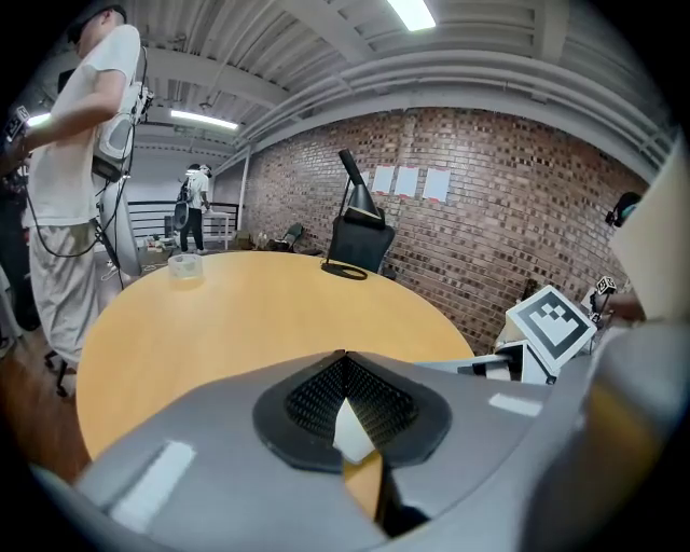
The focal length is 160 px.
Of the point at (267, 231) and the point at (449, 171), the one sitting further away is the point at (267, 231).
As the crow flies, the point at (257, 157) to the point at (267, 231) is seven feet.
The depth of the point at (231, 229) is twelve feet.
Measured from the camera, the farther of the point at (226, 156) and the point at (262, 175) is the point at (226, 156).
